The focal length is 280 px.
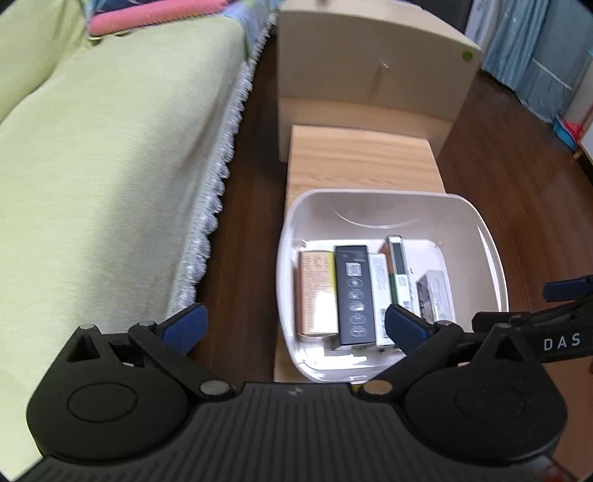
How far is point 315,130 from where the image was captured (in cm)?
56.2

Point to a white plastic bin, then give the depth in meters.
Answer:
[489, 252], 0.318 meters

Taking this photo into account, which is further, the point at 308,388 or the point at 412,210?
the point at 412,210

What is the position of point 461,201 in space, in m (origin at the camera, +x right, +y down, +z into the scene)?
(0.238, -0.058, 0.347)

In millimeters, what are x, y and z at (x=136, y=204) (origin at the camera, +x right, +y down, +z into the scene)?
(-179, -42, 270)

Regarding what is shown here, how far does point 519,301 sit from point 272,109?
3.469ft

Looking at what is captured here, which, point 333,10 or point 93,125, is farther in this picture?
point 333,10

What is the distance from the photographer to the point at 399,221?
0.401m

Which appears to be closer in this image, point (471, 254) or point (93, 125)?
point (93, 125)

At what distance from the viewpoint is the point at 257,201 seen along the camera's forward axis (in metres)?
0.726

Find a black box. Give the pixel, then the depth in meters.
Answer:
(353,292), 0.320 meters

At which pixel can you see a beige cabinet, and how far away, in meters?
[370, 70], 0.437 meters

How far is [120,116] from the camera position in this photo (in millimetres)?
281

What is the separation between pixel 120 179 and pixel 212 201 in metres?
0.289

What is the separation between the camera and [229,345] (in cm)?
53.6

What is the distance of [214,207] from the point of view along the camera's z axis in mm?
537

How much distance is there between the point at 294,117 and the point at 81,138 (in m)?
0.424

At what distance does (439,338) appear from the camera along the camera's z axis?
82 mm

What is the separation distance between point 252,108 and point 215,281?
701 mm

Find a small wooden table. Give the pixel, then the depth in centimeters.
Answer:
[355, 159], 52.5 centimeters

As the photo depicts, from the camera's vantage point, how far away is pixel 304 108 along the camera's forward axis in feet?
1.739
